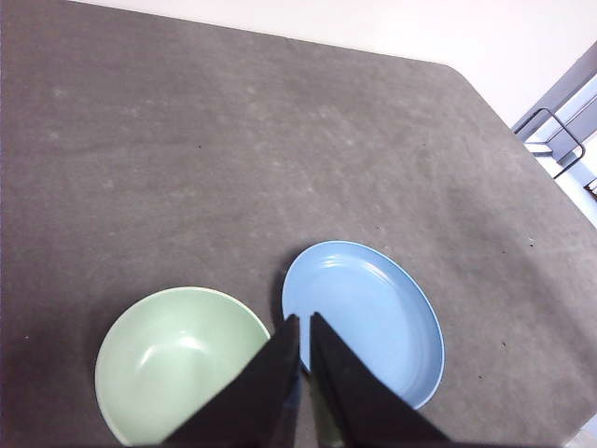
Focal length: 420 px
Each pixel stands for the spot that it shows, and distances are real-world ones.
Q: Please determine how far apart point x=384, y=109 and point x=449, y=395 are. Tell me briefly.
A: 54.6 centimeters or so.
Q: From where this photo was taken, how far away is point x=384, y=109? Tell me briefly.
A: Estimated at 83.1 centimeters.
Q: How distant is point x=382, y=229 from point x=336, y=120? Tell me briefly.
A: 23.0 centimeters or so.
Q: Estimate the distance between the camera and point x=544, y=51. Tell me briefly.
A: About 127.2 centimeters.
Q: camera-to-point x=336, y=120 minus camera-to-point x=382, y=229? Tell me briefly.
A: Point x=336, y=120 is farther by 12.4 centimeters.
